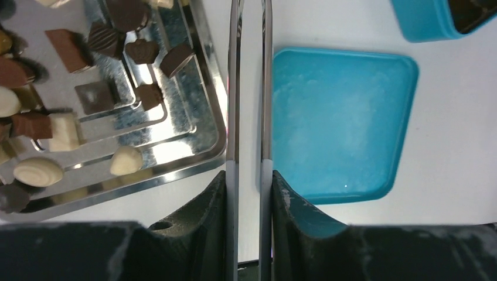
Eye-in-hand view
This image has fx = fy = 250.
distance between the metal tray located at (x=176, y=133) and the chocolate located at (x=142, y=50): 9 cm.
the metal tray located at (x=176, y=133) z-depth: 27 cm.
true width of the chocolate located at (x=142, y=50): 3 cm.
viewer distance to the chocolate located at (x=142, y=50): 23 cm.
